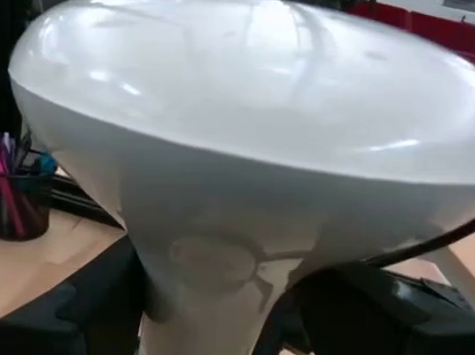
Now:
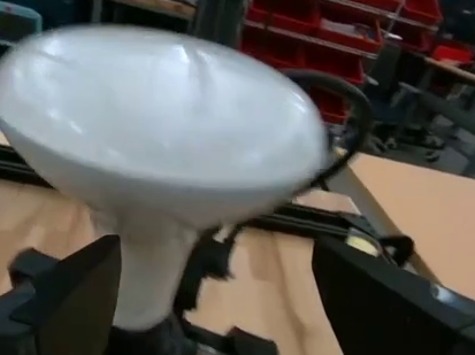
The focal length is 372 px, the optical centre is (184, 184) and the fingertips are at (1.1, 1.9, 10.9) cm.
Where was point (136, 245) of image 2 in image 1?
[195, 291]
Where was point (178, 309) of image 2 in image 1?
out of view
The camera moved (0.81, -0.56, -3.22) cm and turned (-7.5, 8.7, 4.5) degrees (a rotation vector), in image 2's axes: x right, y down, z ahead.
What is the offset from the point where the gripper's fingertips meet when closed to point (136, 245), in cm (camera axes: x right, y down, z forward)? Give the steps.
Same point in image 1: (195, 291)
Lens distortion: small
Without the rotation = (195, 291) rotated by (7.5, -8.7, -4.5) degrees = (145, 241)
Shift in x = 145 - 136 = 9 px, too small to triangulate
Depth ≈ 12.0 cm
Right of the camera = (x - centre x) · depth / focal length = (136 - 184) · 12.0 / 372 = -1.5 cm
Down from the camera = (y - centre y) · depth / focal length = (245 - 184) · 12.0 / 372 = 2.0 cm
From the fingertips = (right, down, depth) - fingertips = (-1.5, 2.0, 12.0) - (1.1, 1.9, 10.9) = (-2.6, 0.1, 1.1) cm
Between the fingers? maybe
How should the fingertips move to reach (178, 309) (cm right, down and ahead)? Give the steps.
Same point in image 1: out of view, so can't triangulate
Depth ≈ 24.3 cm
Right of the camera = (x - centre x) · depth / focal length = (178 - 184) · 24.3 / 372 = -0.4 cm
Down from the camera = (y - centre y) · depth / focal length = (309 - 184) · 24.3 / 372 = 8.2 cm
From the fingertips = (right, down, depth) - fingertips = (-0.4, 8.2, 24.3) - (1.1, 1.9, 10.9) = (-1.5, 6.3, 13.4) cm
Between the fingers? no
